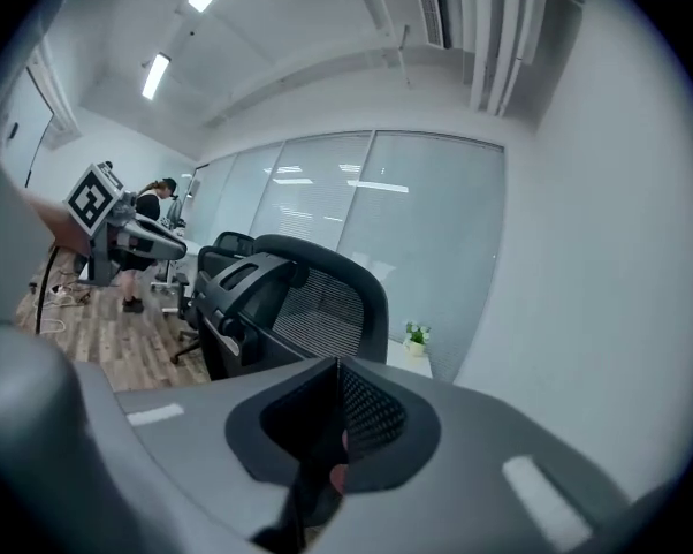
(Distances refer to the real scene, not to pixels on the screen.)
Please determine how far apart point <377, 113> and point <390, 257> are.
138.5 cm
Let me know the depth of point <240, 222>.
178.7 cm
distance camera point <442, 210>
104.4 cm
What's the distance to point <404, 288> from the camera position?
111.0 cm
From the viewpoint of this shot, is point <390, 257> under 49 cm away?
No
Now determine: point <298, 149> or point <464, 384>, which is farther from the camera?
Point <298, 149>
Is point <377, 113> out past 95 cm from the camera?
Yes
